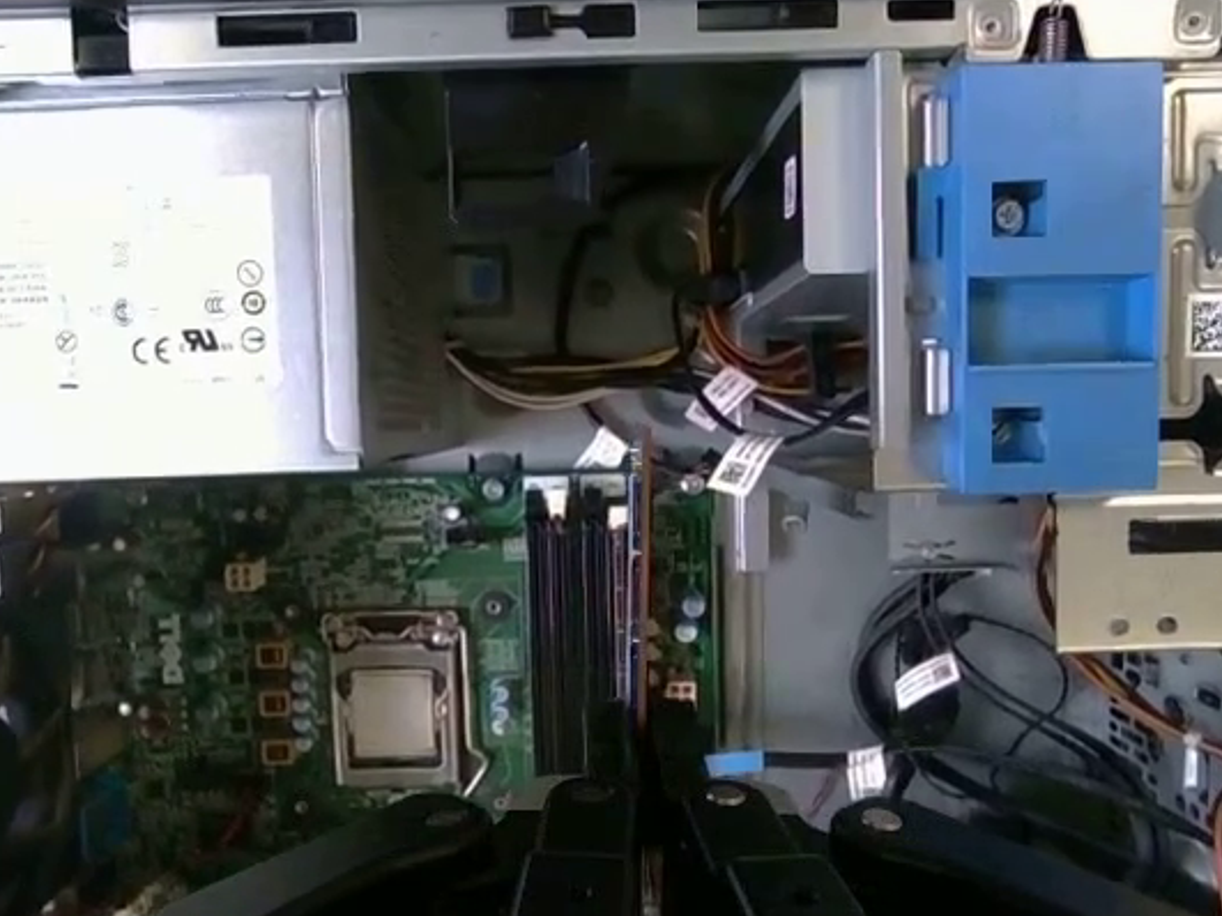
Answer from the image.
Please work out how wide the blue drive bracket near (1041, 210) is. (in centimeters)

About 4.5 centimeters.

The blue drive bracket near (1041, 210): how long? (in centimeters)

About 8.1 centimeters.

